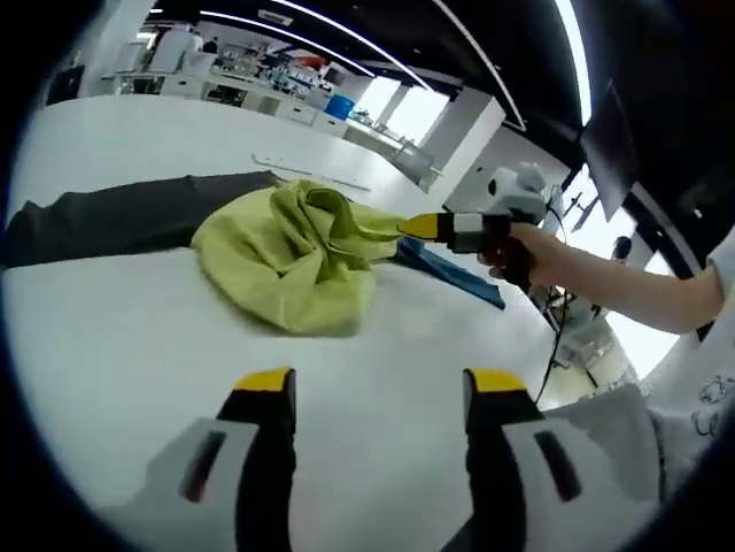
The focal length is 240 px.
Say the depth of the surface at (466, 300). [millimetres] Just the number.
406
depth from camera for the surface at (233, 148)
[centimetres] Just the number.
37.6
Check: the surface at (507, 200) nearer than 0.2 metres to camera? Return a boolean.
false
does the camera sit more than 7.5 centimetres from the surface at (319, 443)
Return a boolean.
true
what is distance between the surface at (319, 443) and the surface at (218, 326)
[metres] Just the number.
0.109
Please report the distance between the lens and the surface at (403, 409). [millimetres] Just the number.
177
